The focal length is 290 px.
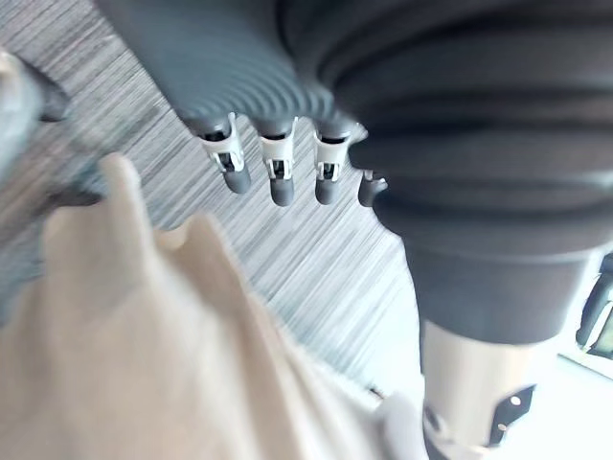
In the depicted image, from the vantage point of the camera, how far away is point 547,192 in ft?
0.170

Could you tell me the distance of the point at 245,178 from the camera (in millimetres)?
176

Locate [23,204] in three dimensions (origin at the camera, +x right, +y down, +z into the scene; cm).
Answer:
(-48.7, -5.7, 48.2)

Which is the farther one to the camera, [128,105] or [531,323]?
[128,105]

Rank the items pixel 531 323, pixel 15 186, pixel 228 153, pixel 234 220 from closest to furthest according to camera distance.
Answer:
pixel 531 323 < pixel 228 153 < pixel 15 186 < pixel 234 220

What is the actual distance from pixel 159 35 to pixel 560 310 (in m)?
0.114

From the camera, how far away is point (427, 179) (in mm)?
60

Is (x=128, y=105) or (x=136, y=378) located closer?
(x=136, y=378)

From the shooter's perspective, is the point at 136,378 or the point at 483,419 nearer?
the point at 483,419

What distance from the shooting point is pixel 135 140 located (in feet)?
1.853

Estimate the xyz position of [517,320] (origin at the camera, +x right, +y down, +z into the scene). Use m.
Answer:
(0.044, 0.018, 0.063)

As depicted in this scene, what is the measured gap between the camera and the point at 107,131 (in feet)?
1.750

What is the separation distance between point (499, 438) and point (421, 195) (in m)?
0.080

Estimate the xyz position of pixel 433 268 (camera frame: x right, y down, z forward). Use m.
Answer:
(0.029, 0.007, 0.072)

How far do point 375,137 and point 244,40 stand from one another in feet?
0.140

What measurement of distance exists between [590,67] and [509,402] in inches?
3.02

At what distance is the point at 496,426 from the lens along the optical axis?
3.38 inches

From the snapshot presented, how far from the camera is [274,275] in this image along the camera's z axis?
862 mm

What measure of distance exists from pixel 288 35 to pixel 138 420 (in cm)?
17.1

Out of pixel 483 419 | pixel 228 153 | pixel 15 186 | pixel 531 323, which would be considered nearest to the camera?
pixel 531 323

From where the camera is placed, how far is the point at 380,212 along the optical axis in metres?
0.077

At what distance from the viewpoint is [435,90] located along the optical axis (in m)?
0.052

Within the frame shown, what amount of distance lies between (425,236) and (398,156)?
19 mm
